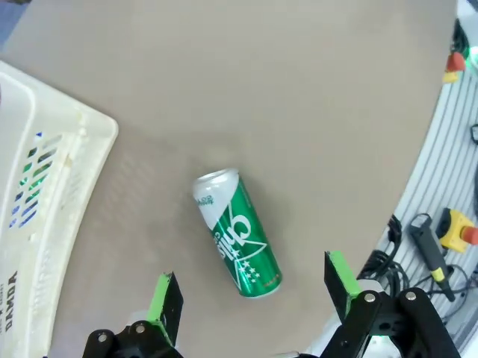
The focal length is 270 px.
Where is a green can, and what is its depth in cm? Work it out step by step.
Position in the image: (237, 232)
Endpoints: (215, 244), (260, 224)
Size in pixels = √((260 − 215)² + (244 − 224)²) = 49 px
Physical size ≈ 4.9 cm
Distance = focal length × physical size ÷ size in pixels = 270 × 4.9 ÷ 49 = 27.0 cm
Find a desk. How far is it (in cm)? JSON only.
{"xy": [299, 98], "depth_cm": 29.9}
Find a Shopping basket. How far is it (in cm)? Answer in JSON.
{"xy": [45, 224], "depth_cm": 19.0}
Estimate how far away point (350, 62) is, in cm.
30.1
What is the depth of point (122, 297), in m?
0.299
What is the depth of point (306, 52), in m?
0.294
